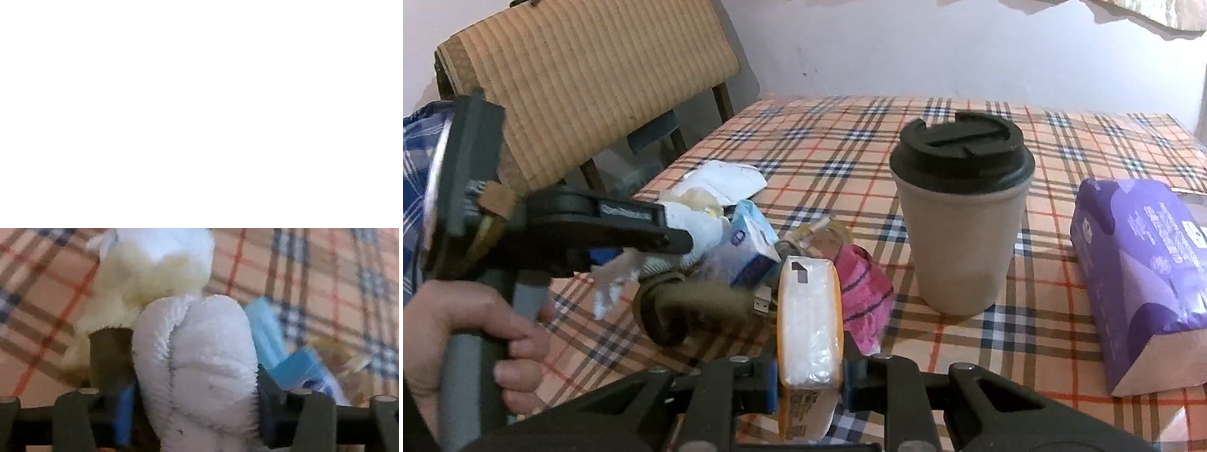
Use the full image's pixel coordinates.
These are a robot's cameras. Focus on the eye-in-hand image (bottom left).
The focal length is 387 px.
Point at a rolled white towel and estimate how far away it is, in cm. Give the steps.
Position in the image: (197, 373)
Edge pixels: (139, 387), (256, 387)
Apparent size = 256 - 139 = 117 px
Physical size: about 3.9 cm
Distance from the camera = focal length * physical size / apparent size = 387 * 3.9 / 117 = 12.9 cm
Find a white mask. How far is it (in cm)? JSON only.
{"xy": [166, 229], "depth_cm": 25.1}
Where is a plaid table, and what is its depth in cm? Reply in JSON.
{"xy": [1, 265], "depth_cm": 23.7}
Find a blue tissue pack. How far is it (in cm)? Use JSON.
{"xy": [294, 367], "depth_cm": 19.5}
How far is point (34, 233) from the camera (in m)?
0.269
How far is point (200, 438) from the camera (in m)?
0.115
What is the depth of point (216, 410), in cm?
11.7
